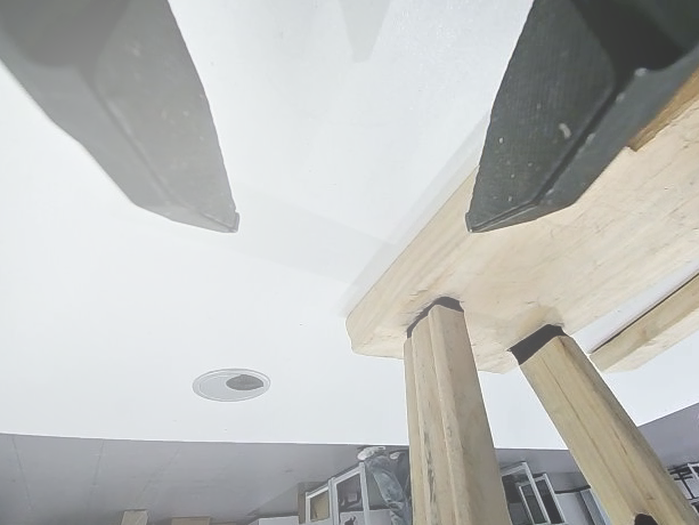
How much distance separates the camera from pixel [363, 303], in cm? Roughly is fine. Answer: Looks like 24 centimeters.
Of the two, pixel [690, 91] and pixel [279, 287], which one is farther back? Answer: It's pixel [279, 287].
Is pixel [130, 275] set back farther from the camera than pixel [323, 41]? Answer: Yes.
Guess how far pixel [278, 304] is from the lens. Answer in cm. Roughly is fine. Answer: 23 centimeters or so.
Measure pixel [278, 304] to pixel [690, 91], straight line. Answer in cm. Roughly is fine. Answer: About 23 centimeters.
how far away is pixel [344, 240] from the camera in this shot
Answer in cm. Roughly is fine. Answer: Maybe 20 centimeters.
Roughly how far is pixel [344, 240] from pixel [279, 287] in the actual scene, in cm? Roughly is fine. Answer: 5 centimeters or so.
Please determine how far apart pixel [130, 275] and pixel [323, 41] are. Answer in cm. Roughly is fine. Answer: They're about 16 centimeters apart.
